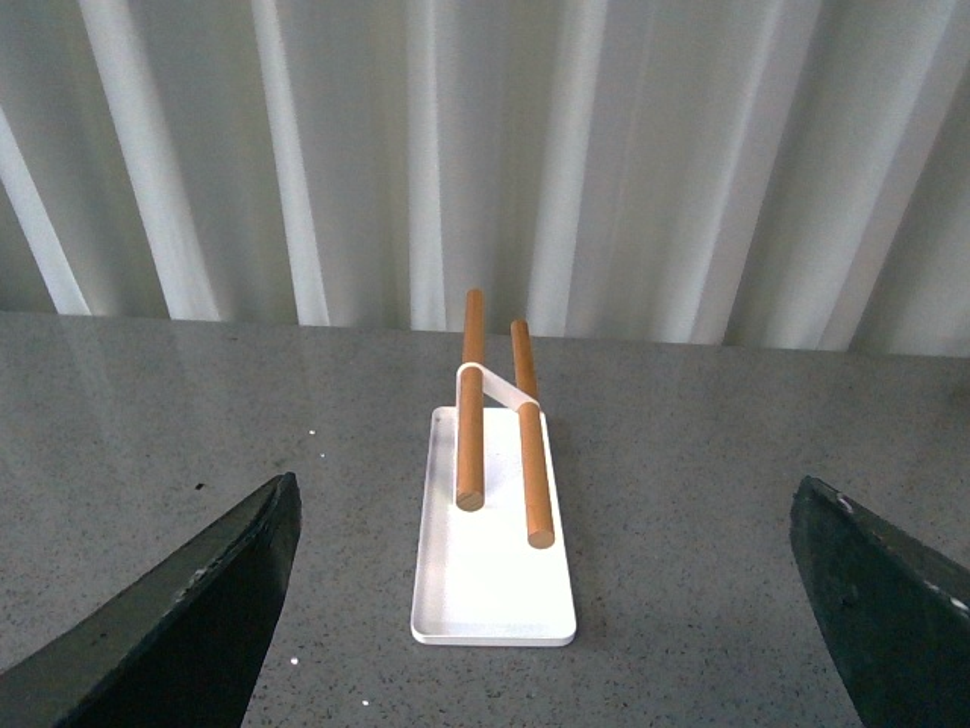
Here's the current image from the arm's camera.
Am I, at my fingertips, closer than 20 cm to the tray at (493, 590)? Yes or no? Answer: No
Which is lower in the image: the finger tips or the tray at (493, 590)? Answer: The tray at (493, 590)
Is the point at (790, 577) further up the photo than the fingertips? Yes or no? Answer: No
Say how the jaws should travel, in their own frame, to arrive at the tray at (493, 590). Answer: Left: 0.3 cm, down: 26.5 cm, forward: 20.6 cm
